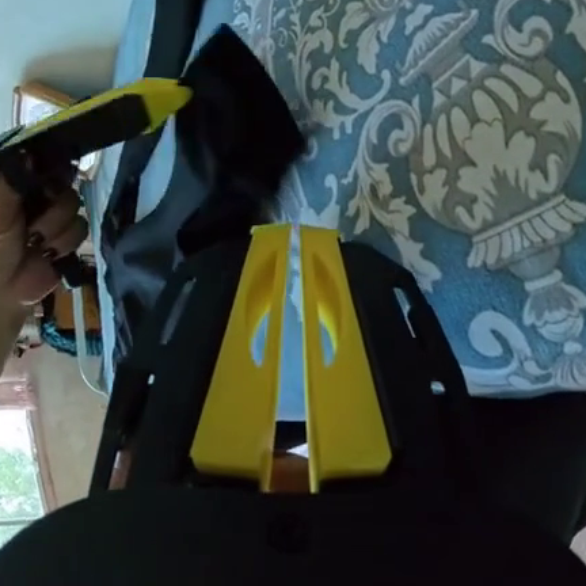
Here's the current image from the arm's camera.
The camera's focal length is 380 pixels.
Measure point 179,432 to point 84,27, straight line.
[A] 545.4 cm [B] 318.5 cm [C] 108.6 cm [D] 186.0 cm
[C]
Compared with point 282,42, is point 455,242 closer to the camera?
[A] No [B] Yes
[B]
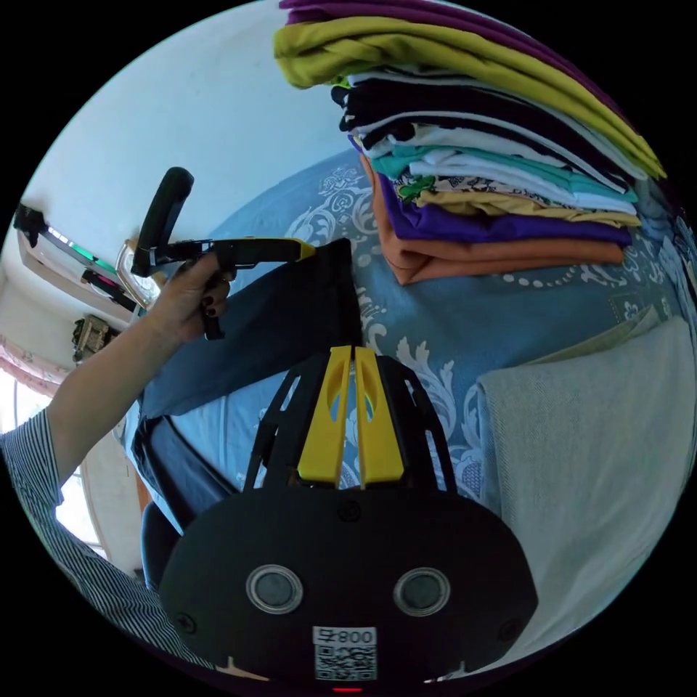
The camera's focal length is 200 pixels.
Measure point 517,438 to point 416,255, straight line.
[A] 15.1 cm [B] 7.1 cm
[A]
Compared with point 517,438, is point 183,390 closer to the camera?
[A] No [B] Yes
[A]
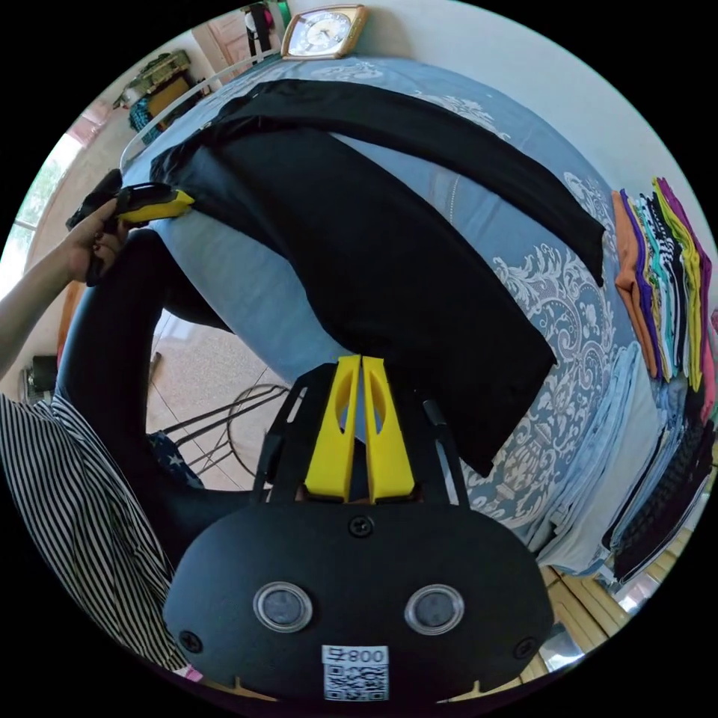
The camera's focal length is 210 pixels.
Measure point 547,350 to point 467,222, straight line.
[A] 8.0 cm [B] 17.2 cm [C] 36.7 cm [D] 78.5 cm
[B]
